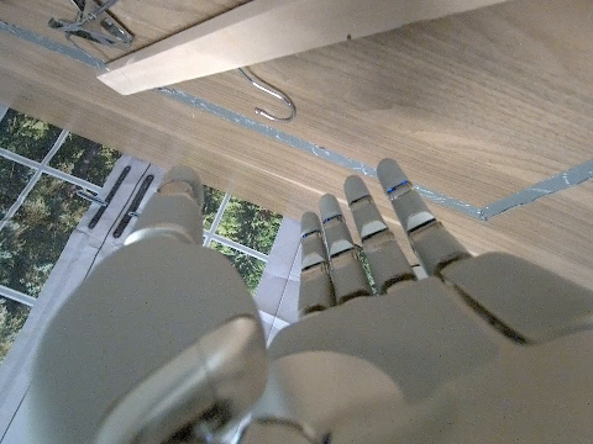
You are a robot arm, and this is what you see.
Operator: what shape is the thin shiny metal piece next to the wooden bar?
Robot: Curved, like a hook
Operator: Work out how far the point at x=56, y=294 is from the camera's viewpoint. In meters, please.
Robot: 0.478 meters
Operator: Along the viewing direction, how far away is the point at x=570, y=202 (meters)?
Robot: 0.219 meters
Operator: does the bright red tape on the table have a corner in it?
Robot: The tape does have a corner, but it's grey-blue rather than red.
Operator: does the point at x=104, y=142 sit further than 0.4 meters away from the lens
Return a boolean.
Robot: true
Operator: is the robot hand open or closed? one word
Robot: Open
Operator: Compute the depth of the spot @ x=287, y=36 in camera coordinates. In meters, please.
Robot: 0.158 meters
